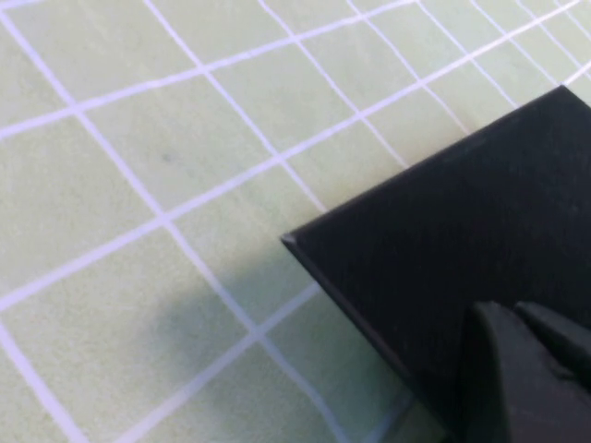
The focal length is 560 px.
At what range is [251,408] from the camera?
0.133 m

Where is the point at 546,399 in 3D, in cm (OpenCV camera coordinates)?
(3.7, 2.5, 8.2)

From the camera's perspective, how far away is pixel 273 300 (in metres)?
0.151

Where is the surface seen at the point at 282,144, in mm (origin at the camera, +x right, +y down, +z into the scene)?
(-3, -28, 183)

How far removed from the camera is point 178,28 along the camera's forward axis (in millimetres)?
188

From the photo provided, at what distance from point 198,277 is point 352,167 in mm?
74

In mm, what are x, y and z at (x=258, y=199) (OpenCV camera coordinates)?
(-10, -9, 166)

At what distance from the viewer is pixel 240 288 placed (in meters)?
0.149

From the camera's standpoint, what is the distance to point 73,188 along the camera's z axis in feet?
0.465

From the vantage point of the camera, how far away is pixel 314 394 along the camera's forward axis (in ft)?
0.464

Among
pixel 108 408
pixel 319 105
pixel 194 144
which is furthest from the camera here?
pixel 319 105

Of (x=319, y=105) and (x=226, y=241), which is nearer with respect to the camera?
(x=226, y=241)

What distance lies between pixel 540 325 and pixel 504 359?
16mm

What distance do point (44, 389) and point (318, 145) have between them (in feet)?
0.373

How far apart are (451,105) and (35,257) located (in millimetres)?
179

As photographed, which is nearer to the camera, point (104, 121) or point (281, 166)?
point (104, 121)

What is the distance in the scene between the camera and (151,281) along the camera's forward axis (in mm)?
138

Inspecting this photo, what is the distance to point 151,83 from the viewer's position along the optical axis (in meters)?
0.170

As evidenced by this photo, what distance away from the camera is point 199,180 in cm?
16.0

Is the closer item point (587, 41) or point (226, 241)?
point (226, 241)

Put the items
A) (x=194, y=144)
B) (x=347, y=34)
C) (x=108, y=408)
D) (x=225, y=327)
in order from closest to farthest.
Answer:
1. (x=108, y=408)
2. (x=225, y=327)
3. (x=194, y=144)
4. (x=347, y=34)

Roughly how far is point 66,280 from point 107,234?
16mm

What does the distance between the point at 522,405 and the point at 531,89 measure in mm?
239
